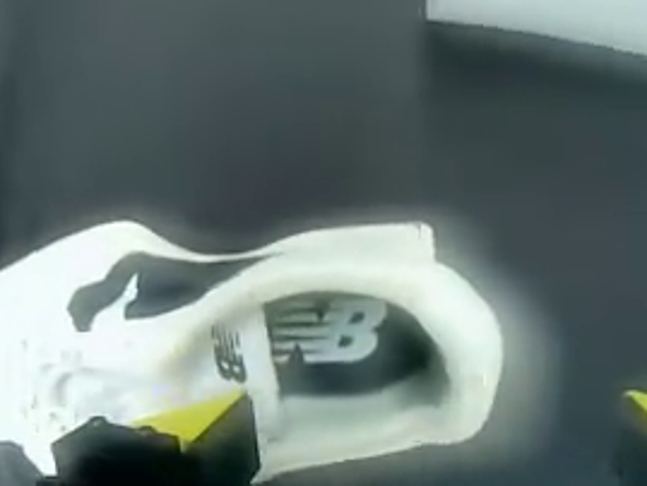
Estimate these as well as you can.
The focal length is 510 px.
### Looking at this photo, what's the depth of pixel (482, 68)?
0.249 m

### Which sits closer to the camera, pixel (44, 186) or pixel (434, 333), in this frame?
pixel (434, 333)

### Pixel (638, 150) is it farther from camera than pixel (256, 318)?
yes

